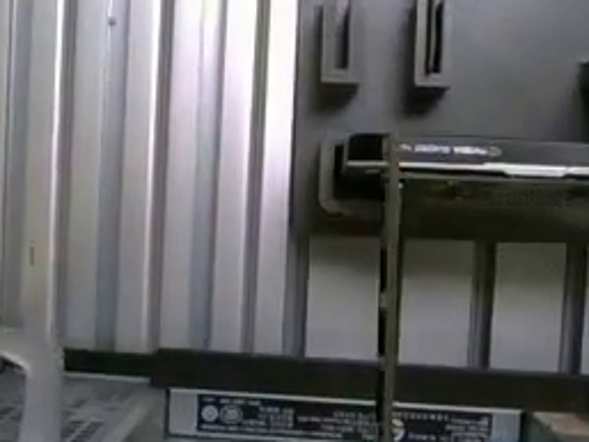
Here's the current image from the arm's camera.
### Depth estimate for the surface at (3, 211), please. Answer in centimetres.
38 cm

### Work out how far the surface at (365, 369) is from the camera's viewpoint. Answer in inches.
14 in

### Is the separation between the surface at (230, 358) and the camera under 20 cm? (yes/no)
no

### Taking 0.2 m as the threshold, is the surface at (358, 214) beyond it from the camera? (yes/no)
yes

